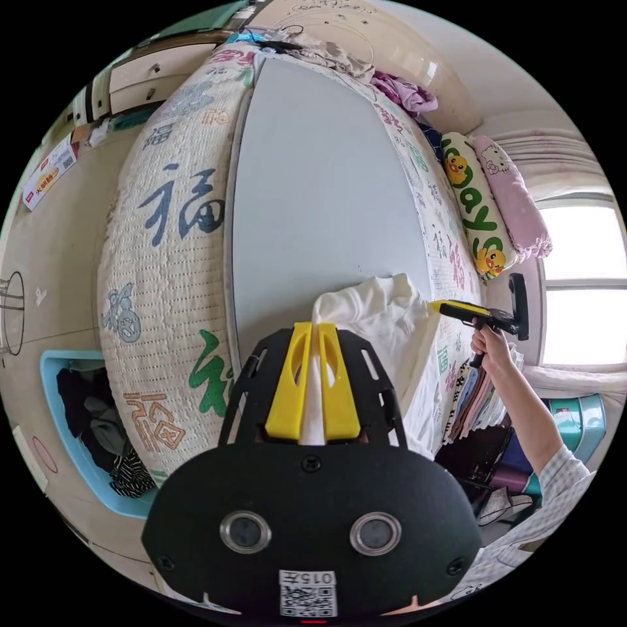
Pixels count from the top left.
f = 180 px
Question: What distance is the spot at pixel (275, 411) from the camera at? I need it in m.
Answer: 0.07 m

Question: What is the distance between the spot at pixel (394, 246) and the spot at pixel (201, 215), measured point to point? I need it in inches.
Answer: 13 in

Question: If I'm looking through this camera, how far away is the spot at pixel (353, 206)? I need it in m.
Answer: 0.27 m

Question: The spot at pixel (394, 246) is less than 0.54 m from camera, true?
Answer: yes

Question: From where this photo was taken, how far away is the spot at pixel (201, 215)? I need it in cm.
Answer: 17 cm

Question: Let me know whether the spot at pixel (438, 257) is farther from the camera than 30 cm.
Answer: yes

